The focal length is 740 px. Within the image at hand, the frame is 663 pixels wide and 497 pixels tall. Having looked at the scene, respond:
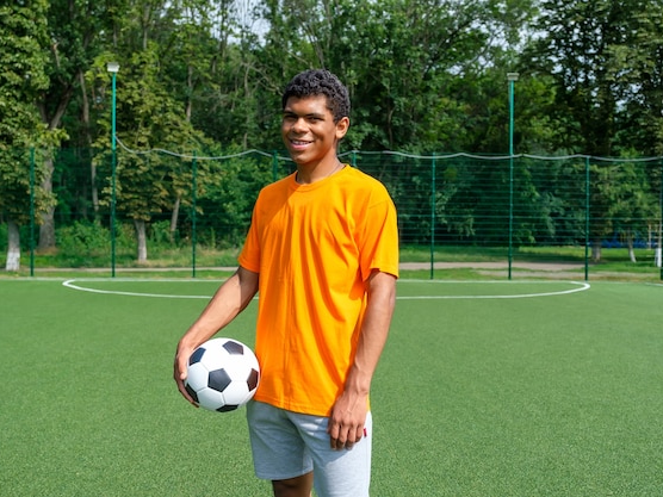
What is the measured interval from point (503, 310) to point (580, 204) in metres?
11.7

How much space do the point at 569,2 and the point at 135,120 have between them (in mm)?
13985

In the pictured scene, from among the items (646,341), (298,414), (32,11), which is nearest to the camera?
(298,414)

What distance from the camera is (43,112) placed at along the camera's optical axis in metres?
22.0

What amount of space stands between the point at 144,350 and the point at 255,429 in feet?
15.3

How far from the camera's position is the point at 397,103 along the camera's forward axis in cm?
2553

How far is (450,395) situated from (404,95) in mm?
22187

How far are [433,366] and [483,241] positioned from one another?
40.7ft

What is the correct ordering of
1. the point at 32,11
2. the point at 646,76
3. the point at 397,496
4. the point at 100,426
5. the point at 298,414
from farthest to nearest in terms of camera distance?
the point at 646,76, the point at 32,11, the point at 100,426, the point at 397,496, the point at 298,414

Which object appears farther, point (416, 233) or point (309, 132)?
point (416, 233)

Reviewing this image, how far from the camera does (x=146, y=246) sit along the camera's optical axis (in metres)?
17.6

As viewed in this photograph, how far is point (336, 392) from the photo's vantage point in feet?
6.37

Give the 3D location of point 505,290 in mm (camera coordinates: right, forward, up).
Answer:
(2946, 12625, -709)

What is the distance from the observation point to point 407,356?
6.37m

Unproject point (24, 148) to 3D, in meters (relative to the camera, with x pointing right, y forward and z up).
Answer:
(-6.64, 15.84, 2.17)

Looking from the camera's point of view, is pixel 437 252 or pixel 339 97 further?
pixel 437 252

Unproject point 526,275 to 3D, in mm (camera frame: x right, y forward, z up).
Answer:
(4184, 15966, -589)

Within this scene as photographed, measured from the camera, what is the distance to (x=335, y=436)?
1882mm

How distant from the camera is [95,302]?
10.2m

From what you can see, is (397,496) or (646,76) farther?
(646,76)

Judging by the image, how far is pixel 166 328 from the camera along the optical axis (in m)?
7.86

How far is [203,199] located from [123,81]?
16.2ft

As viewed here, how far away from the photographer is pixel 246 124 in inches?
1020
